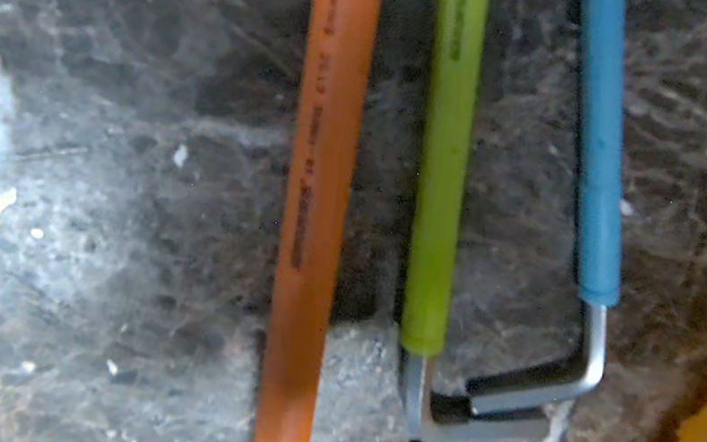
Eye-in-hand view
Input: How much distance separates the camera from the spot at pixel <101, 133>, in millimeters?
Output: Roughly 97 millimeters from the viewpoint.
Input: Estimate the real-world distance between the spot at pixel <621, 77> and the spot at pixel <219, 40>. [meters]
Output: 0.068 meters or so.
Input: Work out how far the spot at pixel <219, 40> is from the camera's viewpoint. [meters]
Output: I'd say 0.094 meters.
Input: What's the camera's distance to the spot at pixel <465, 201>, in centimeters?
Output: Depth: 11.4 centimeters.
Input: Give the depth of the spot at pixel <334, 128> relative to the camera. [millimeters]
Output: Looks like 94 millimeters.
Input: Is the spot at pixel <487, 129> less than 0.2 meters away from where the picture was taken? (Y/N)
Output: Y
